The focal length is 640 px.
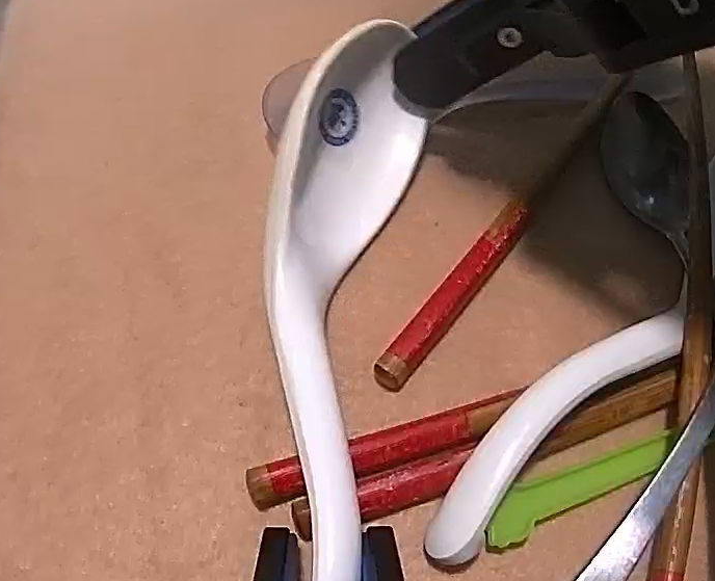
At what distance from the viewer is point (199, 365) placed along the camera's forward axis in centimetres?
14.1

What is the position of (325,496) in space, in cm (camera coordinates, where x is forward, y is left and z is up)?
(11.4, 0.6, -3.8)

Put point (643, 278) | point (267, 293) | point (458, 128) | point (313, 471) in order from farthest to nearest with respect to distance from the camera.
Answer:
point (458, 128)
point (643, 278)
point (267, 293)
point (313, 471)

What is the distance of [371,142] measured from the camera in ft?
0.537

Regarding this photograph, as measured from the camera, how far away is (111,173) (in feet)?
0.564

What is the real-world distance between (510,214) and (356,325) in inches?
2.03

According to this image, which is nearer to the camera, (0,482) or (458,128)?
(0,482)

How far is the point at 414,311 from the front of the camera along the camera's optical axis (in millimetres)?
150

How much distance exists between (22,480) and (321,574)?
2.81 inches

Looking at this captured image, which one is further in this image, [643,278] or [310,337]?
[643,278]

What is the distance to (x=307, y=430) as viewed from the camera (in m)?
0.122

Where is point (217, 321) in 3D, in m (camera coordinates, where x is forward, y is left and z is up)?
(0.147, 0.033, -0.007)

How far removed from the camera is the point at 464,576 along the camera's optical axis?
118 mm

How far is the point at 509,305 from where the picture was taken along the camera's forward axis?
15.3cm

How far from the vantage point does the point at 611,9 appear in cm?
7.8

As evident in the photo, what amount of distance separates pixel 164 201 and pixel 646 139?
141 millimetres

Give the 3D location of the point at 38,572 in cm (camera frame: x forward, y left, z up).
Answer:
(11.3, 6.8, -5.8)

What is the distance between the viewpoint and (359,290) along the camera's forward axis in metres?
0.152

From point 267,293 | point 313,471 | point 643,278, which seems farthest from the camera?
point 643,278

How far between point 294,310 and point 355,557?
54 mm

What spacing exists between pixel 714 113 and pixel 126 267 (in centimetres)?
21.2

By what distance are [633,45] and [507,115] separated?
113 millimetres

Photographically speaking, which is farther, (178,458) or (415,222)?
(415,222)
